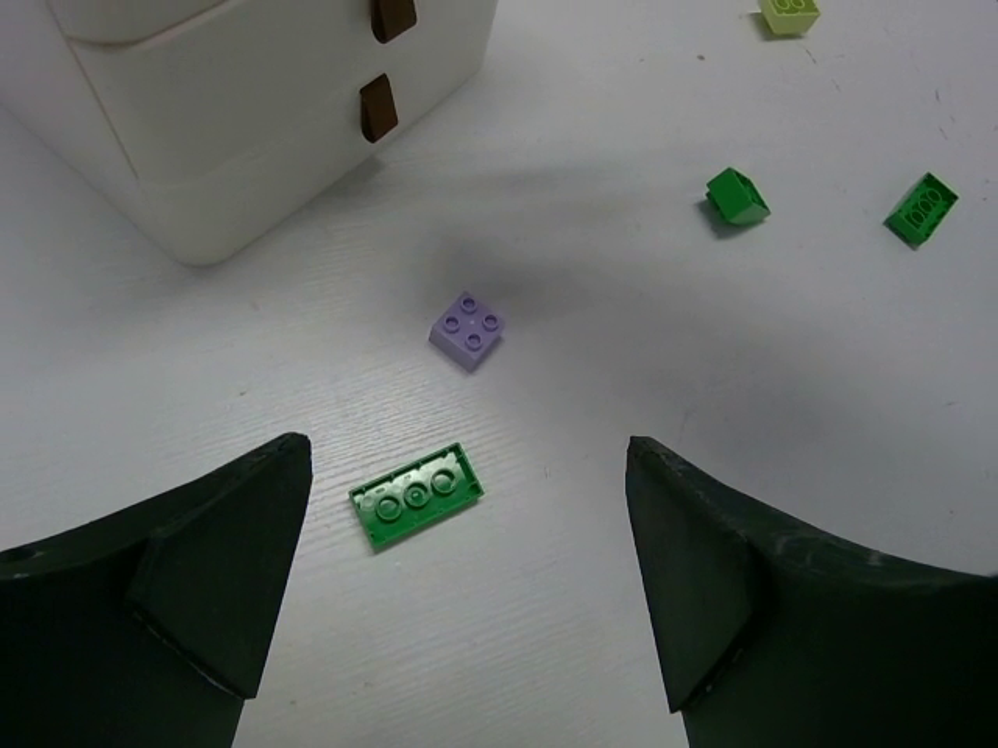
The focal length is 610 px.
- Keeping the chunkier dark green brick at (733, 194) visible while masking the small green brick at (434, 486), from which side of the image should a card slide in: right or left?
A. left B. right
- A
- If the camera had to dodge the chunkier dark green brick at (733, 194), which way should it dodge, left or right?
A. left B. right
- A
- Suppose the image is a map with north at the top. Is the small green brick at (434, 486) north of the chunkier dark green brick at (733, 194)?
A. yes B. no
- B
